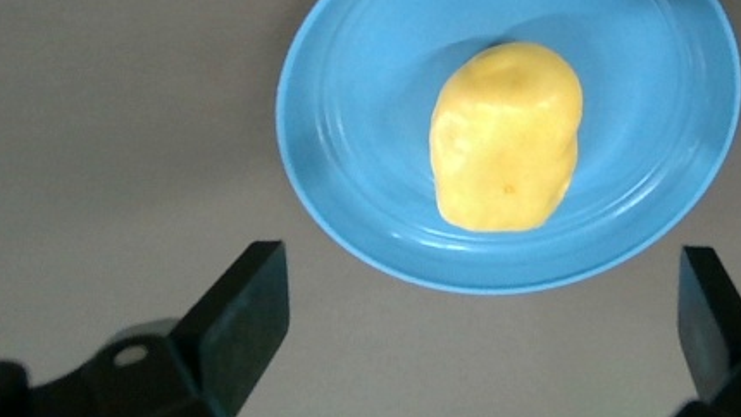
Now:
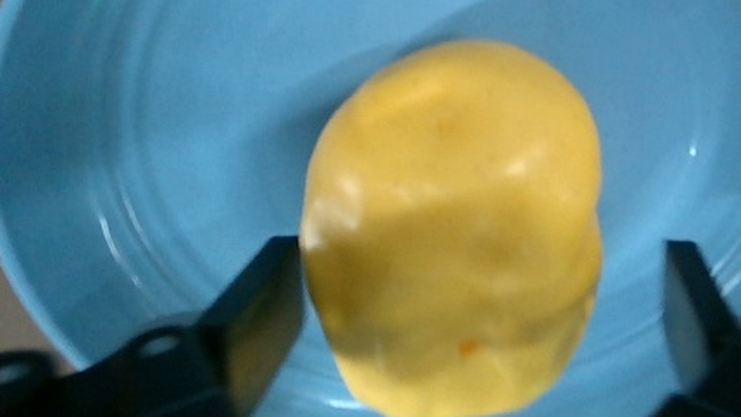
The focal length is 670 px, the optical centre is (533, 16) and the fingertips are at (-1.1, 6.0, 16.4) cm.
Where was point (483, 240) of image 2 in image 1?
[525, 136]
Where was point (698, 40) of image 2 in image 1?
[640, 53]
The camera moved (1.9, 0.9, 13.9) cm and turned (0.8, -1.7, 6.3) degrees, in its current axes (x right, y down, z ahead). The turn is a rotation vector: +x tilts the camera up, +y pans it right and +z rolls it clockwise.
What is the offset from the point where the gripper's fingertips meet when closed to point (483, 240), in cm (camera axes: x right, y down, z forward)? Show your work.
Same point in image 1: (525, 136)
Lens distortion: small
Without the rotation = (525, 136) rotated by (-0.8, 1.7, -6.3) degrees = (559, 145)
Disparity in y = 145 − 240 = -95 px
Pixels from centre = 145 − 16 = 129 px
Depth = (focal length × move down − pixels from centre × move ahead) ÷ disparity = (670 × 0.9 − 129 × 13.9) ÷ (-95) = (603 − 1793.1) ÷ (-95) = -1190.1 ÷ (-95) = 12.5 cm
Right of the camera = (x − centre x) × depth ÷ focal length = (483 − 533) × 12.5 ÷ 670 = -0.9 cm
Down from the camera = (y − centre y) × depth ÷ focal length = (240 − 16) × 12.5 ÷ 670 = 4.2 cm
Offset = (right, down, depth) − fingertips = (-0.9, 4.2, 12.5) − (-1.1, 6.0, 16.4) = (0.2, -1.8, -3.9) cm
Between the fingers? no
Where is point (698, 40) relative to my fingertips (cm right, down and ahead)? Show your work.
Same point in image 1: (640, 53)
Lens distortion: small
Without the rotation = (640, 53) rotated by (-0.8, 1.7, -6.3) degrees = (664, 49)
Disparity in x = 664 − 698 = -34 px
Pixels from centre = 664 − 533 = 131 px
Depth = (focal length × move right − pixels from centre × move ahead) ÷ disparity = (670 × 1.9 − 131 × 13.9) ÷ (-34) = (1273 − 1820.9) ÷ (-34) = -547.9 ÷ (-34) = 16.1 cm
Right of the camera = (x − centre x) × depth ÷ focal length = (698 − 533) × 16.1 ÷ 670 = 4.0 cm
Down from the camera = (y − centre y) × depth ÷ focal length = (40 − 16) × 16.1 ÷ 670 = 0.6 cm
Offset = (right, down, depth) − fingertips = (4.0, 0.6, 16.1) − (-1.1, 6.0, 16.4) = (5.1, -5.4, -0.3) cm
Between the fingers? no
